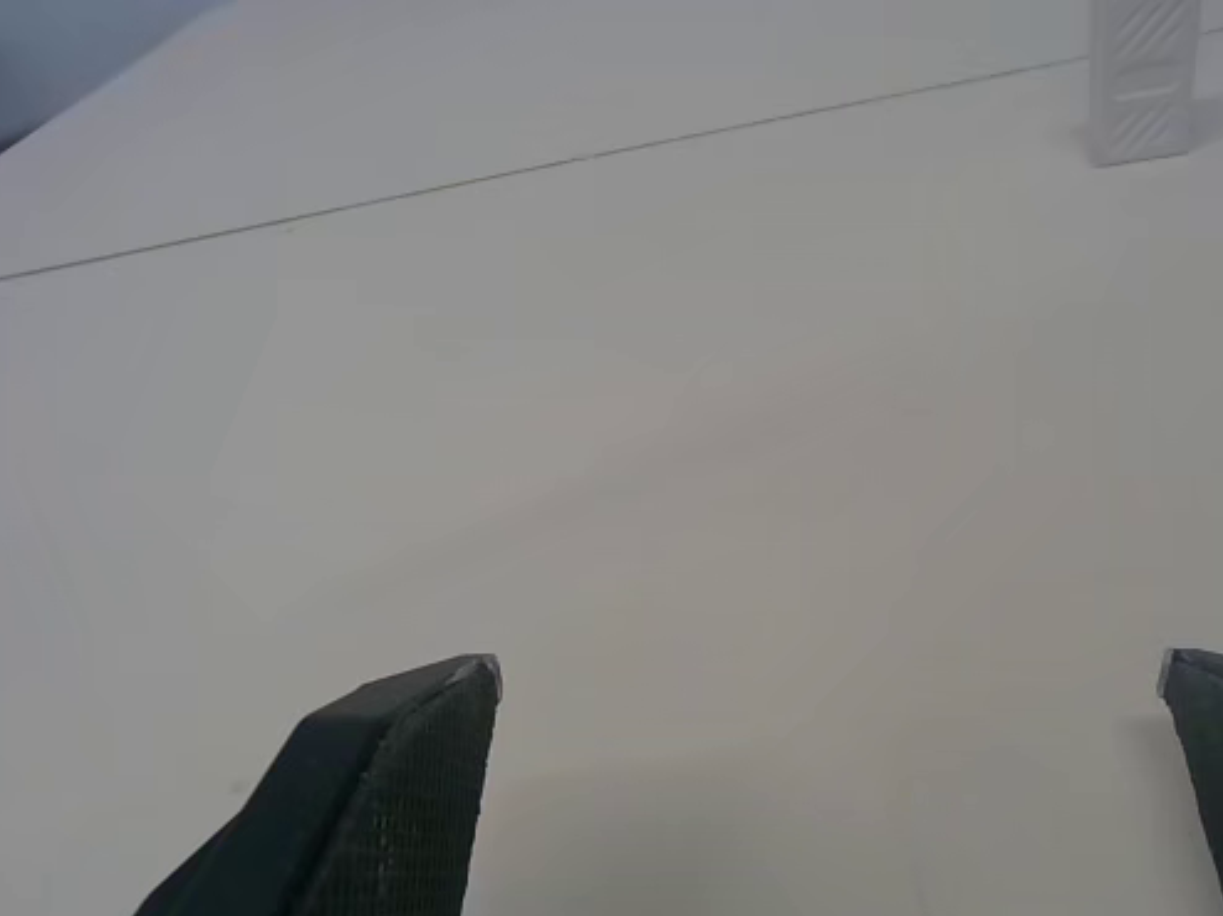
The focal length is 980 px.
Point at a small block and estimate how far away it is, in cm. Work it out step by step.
Pixel: (1142, 75)
Endpoints: (1091, 82), (1195, 85)
Apparent size = √((1195 - 1091)² + (85 - 82)²) = 104 px
True size ≈ 2.3 cm
Depth = focal length · true size / apparent size = 980 · 2.3 / 104 = 21.7 cm
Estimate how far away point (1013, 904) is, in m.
0.10
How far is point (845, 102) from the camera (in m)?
0.27
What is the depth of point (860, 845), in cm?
11.2
